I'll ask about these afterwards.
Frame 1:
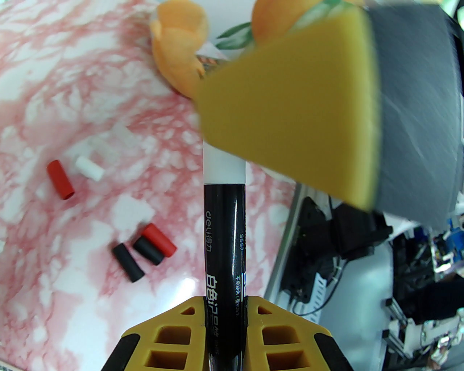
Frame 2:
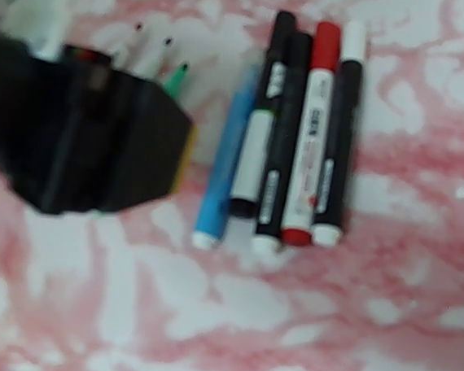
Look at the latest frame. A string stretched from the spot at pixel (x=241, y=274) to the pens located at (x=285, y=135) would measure 8.2 cm.
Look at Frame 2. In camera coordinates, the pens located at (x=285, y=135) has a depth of 31.0 cm.
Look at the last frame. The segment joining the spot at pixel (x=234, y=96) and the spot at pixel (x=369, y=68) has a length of 8.7 cm.
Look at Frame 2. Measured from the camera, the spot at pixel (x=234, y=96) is 33.6 cm away.
